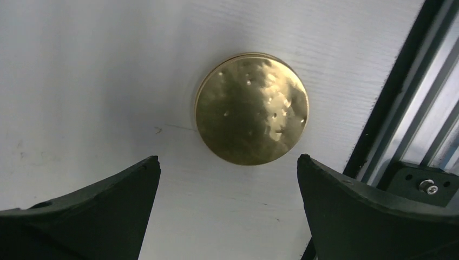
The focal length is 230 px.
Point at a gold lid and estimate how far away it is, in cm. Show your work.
Pixel: (252, 104)
Edges: (211, 150), (291, 69)
Size in pixels = sqrt((291 - 211)^2 + (150 - 69)^2) = 114 px
Actual size ≈ 8.0 cm
Depth = focal length * actual size / size in pixels = 230 * 8.0 / 114 = 16.1 cm
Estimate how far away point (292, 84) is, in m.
0.160
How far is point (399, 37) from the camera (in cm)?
15.9
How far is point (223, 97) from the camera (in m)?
0.162
